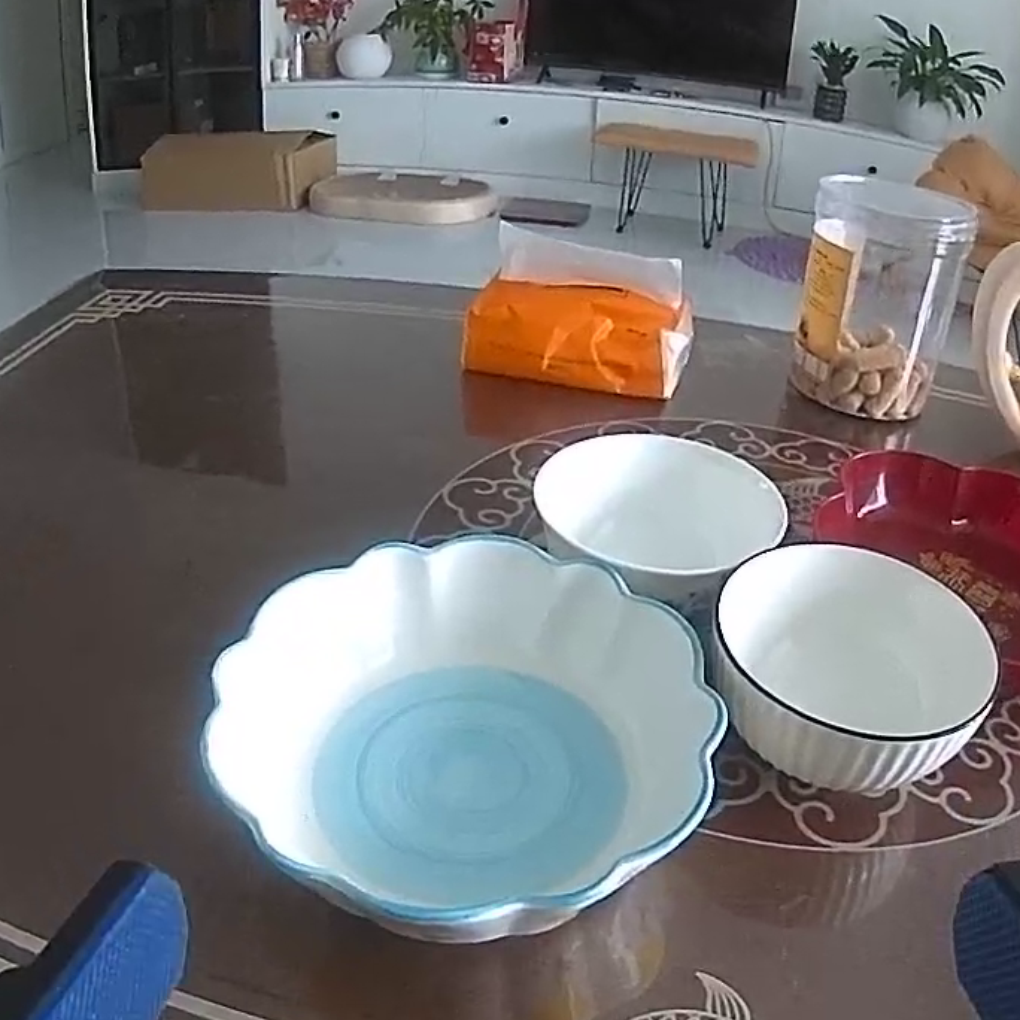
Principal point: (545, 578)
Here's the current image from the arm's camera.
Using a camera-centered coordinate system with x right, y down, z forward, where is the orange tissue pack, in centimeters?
(0.5, -19.2, 59.1)
